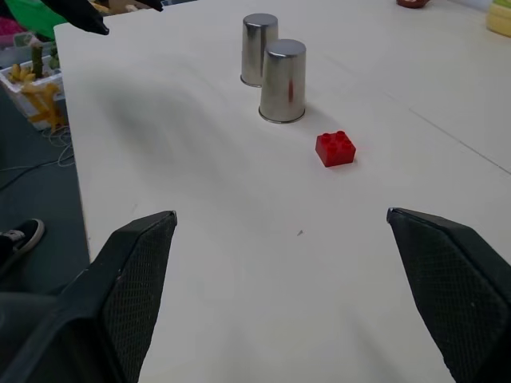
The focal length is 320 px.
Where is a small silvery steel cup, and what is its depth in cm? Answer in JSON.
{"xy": [283, 92], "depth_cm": 35.4}
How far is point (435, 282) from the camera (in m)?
0.077
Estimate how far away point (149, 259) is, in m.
0.079
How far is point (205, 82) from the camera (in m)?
0.444
